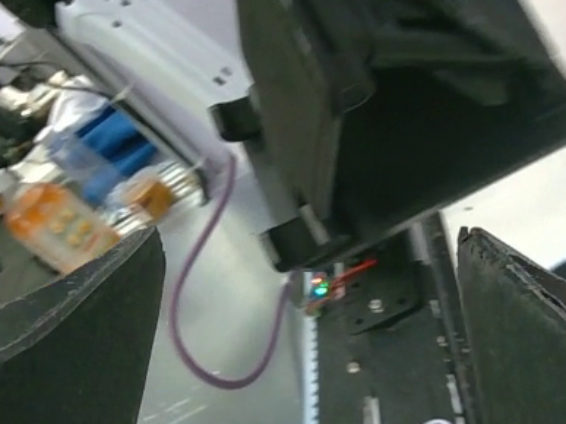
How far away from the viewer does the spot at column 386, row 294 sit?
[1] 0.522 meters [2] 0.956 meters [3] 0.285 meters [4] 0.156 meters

1

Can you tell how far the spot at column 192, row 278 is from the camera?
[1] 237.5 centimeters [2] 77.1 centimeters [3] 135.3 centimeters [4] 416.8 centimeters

2

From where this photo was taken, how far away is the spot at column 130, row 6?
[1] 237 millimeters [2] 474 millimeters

2

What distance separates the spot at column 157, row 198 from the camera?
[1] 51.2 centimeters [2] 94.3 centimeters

2

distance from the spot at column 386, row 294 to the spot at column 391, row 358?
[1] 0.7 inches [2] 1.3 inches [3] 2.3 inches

3

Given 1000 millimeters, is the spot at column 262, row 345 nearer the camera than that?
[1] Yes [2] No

1

